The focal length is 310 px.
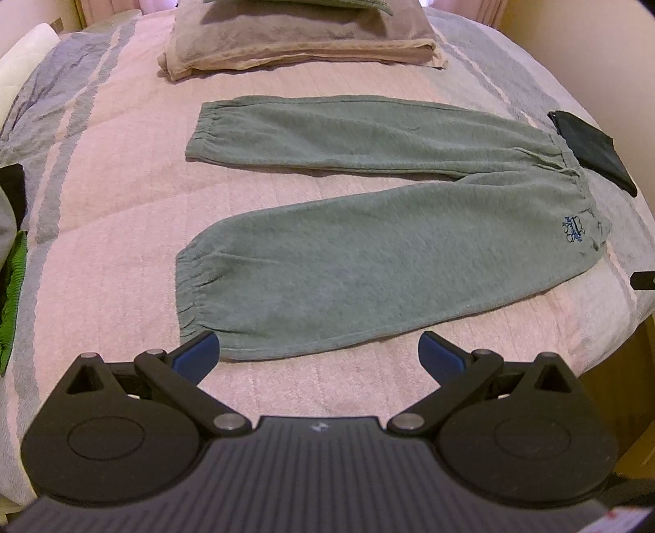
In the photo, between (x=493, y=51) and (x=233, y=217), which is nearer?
(x=233, y=217)

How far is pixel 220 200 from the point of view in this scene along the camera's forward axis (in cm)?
44.9

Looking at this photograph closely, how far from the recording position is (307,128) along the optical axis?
51.5cm

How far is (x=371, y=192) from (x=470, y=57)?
0.81m

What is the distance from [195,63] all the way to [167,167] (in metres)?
0.31

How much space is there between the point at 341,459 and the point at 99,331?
0.44 m

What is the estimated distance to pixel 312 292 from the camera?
382 mm

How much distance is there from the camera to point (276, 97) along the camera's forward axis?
0.55m

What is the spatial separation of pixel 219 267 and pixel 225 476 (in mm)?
355

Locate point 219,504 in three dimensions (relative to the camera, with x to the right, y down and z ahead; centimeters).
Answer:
(-1.8, 3.9, 3.9)

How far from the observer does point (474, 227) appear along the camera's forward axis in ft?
1.44

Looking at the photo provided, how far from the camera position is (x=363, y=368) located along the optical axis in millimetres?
350

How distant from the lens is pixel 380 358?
35.7cm

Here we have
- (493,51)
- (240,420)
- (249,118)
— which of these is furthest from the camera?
(493,51)

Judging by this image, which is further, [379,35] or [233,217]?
[379,35]

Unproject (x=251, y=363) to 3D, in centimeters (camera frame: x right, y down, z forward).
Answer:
(-8.9, 10.4, 34.4)

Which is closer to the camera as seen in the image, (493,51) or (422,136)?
(422,136)

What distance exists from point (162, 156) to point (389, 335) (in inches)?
19.45

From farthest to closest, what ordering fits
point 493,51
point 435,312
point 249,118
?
point 493,51
point 249,118
point 435,312

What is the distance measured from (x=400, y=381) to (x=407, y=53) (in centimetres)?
79.5

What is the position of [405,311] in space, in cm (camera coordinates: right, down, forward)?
(10.0, 4.7, 37.9)

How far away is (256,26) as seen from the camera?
52.7 centimetres

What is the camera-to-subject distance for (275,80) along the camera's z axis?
0.59 meters
